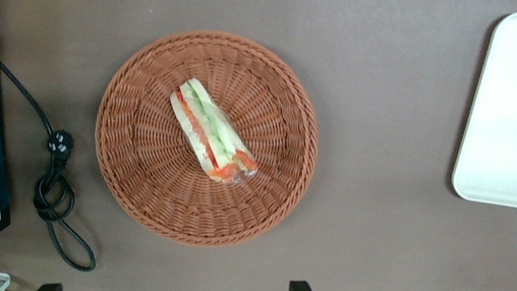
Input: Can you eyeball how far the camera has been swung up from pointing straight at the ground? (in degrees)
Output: 13
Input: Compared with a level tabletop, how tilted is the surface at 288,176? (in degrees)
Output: 54
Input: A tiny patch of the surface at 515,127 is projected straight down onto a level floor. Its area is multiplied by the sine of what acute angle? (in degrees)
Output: 90
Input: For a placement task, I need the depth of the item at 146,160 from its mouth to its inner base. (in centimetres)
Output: 4.2
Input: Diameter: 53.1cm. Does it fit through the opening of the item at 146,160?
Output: no
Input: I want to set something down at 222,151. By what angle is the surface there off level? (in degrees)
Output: 24
